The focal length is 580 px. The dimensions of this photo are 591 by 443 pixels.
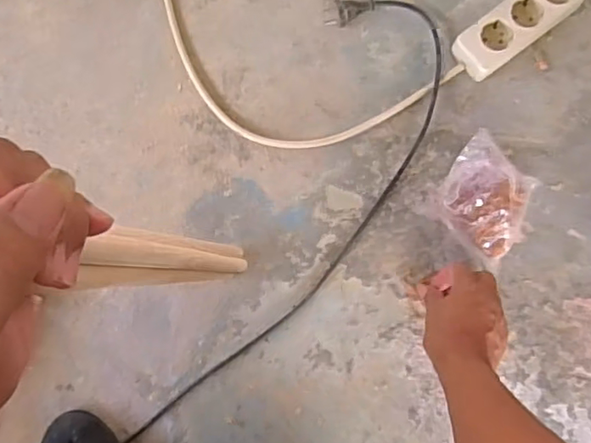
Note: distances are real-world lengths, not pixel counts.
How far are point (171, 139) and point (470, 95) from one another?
38.2cm

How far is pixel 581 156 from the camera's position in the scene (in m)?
0.707

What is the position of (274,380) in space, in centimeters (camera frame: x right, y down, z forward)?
(-2.5, 19.2, 70.0)

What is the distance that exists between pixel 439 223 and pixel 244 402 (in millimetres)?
321

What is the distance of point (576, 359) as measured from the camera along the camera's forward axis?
676 mm

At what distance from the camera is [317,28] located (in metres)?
0.743

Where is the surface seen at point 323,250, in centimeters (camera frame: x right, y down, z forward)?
(3.4, 3.5, 71.2)

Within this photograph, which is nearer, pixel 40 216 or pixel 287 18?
pixel 40 216

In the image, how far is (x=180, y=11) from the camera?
2.449 ft

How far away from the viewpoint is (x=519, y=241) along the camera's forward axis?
69.8cm

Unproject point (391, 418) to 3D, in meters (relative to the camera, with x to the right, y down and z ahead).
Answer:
(0.112, 0.231, 0.683)

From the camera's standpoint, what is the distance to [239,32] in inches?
29.33

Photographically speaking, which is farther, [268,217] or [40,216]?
[268,217]

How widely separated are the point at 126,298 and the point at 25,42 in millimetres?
372

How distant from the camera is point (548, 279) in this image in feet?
2.265

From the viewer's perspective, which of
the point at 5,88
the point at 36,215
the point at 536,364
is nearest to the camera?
the point at 36,215

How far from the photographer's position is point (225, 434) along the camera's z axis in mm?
696

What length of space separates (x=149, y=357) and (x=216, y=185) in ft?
0.749

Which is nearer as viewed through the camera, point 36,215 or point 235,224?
point 36,215

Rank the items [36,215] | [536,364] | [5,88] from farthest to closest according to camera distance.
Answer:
[5,88]
[536,364]
[36,215]

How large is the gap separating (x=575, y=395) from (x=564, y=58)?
40.2 centimetres

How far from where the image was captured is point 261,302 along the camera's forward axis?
2.329 ft

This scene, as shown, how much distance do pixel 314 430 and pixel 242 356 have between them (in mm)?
121
